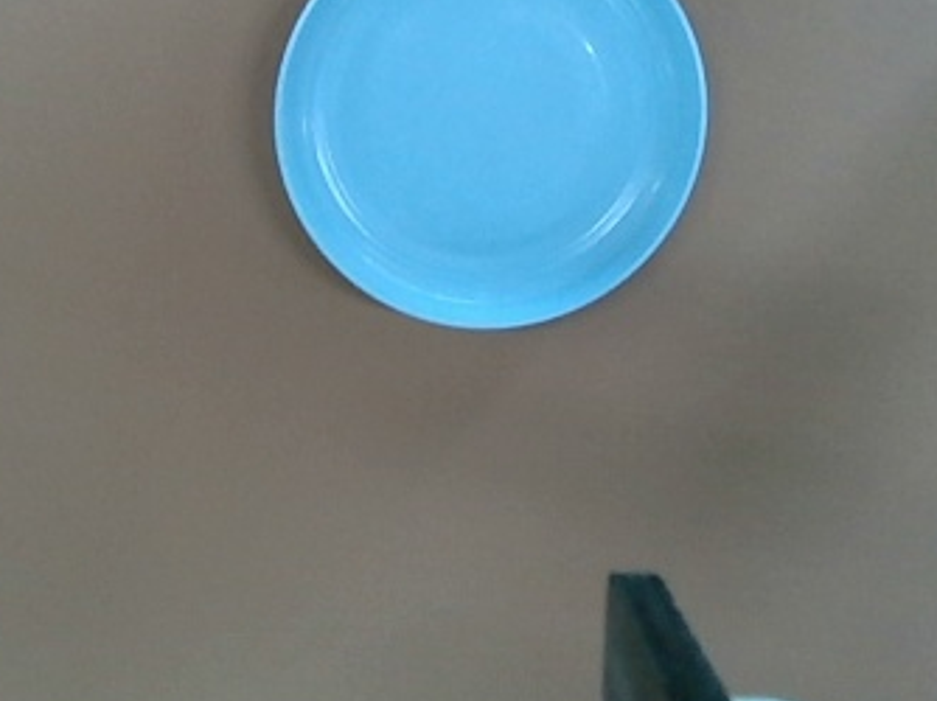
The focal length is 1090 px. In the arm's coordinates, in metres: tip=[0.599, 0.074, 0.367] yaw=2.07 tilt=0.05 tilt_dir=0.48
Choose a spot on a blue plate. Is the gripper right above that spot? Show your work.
Blue plate: at (489, 99)
Where the gripper would land: (339, 201)
Offset right in the picture ≈ 0.072 m
Offset up in the picture ≈ 0.048 m
Picture right, in the arm's axes = (cos(yaw), sin(yaw)) = (cos(2.07), sin(2.07)) = (-0.479, 0.878)
Picture up, in the arm's axes = (-sin(yaw), cos(yaw)) = (-0.878, -0.479)
Move = offset right · picture right + offset up · picture up = 0.072 · (-0.479, 0.878) + 0.048 · (-0.878, -0.479) = (-0.077, 0.040) m
New position = tip + move = (0.599, 0.074) + (-0.077, 0.040) = (0.522, 0.114) m
Distance to move = √((-0.077)² + 0.040²) = 0.087 m
Lined up (within 0.02 m)? 0.087 ≥ 0.02, so no
